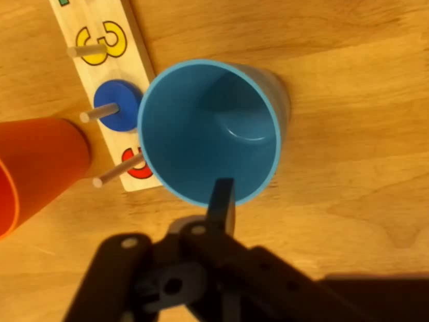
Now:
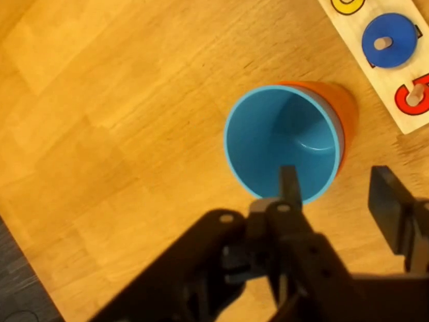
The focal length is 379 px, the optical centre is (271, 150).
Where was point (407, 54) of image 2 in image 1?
[132, 124]
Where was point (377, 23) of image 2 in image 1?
[107, 88]
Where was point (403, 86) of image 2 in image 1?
[130, 149]
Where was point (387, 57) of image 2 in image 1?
[115, 121]
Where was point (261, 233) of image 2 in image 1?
on the gripper
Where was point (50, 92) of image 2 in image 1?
out of view
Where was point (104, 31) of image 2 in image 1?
out of view
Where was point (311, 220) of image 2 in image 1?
[42, 238]
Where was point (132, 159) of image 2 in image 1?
out of view
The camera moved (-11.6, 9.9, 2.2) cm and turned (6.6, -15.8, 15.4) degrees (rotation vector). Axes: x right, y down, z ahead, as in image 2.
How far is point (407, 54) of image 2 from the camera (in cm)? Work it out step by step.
Match in image 1: (132, 124)
Lens distortion: small
With the camera's turn undone = (132, 124) rotated by (-6.6, 15.8, -15.4) degrees = (245, 190)
Parallax in x = 245 - 407 = -162 px
Pixels from centre = 245 - 271 = -26 px
Depth = (focal length * move right - pixels from centre * move ahead) / parallax = (379 * (-11.6) - (-26) * 2.2) / (-162) = (-4396.4 - (-57.2)) / (-162) = -4339.2 / (-162) = 26.8 cm
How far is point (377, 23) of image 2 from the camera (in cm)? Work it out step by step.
Match in image 1: (107, 88)
Lens distortion: small
With the camera's turn undone = (107, 88) rotated by (-6.6, 15.8, -15.4) degrees = (216, 164)
Parallax in x = 216 - 377 = -161 px
Pixels from centre = 216 - 271 = -55 px
Depth = (focal length * move right - pixels from centre * move ahead) / parallax = (379 * (-11.6) - (-55) * 2.2) / (-161) = (-4396.4 - (-121)) / (-161) = -4275.4 / (-161) = 26.6 cm
